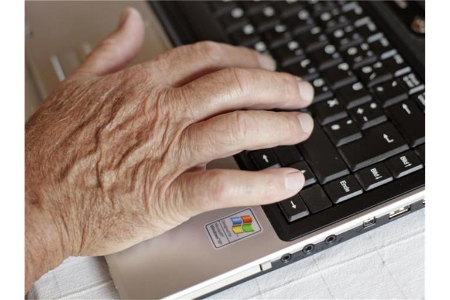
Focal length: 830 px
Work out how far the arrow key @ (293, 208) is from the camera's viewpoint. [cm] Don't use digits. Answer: forty-three centimetres
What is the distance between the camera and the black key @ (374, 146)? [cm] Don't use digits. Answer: forty-four centimetres
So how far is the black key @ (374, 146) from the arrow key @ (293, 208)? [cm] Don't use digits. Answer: six centimetres
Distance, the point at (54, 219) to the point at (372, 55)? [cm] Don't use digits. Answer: twenty centimetres
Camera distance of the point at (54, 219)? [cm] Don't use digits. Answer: forty-three centimetres
